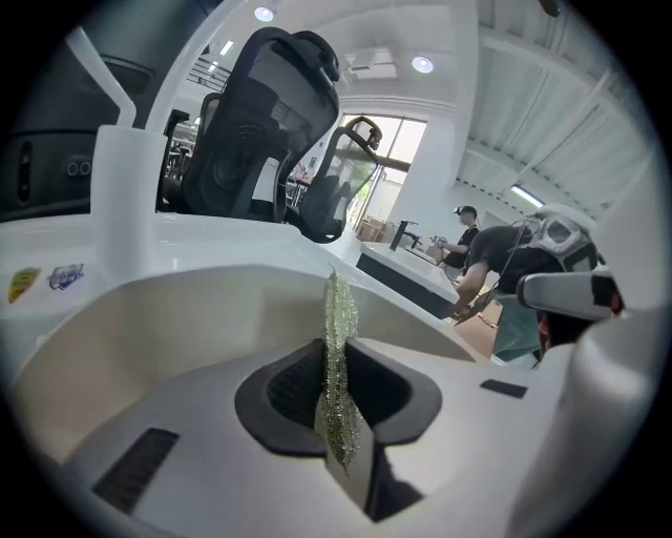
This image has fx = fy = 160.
Q: Check whether the point at 303,241 lies at a greater depth than the scrubber at pixel 339,346. (Y/N)
A: Y
Q: Can you estimate how far the scrubber at pixel 339,346 is from the point at 397,266? Roughly is fine. Spell it out.
A: Fifty centimetres
Q: Distance, the point at 215,136 to the point at 408,215? Roughly is fine. Spell it out.
A: Four hundred seventeen centimetres
Q: Please tell me the depth of the point at 355,192 as seen from the camera. Roughly is fine. Spell it out.
A: One hundred seven centimetres
